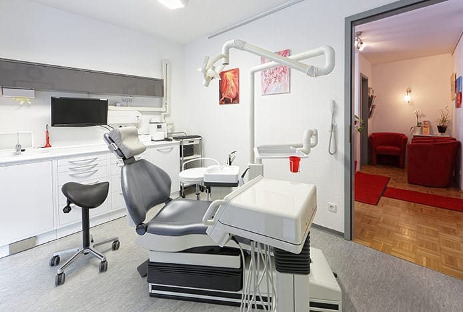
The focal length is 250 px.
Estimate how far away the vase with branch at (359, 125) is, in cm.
547.9
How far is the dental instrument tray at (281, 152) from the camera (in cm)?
139.3
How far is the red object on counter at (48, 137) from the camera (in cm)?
302.1
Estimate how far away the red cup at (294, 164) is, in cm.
123.5
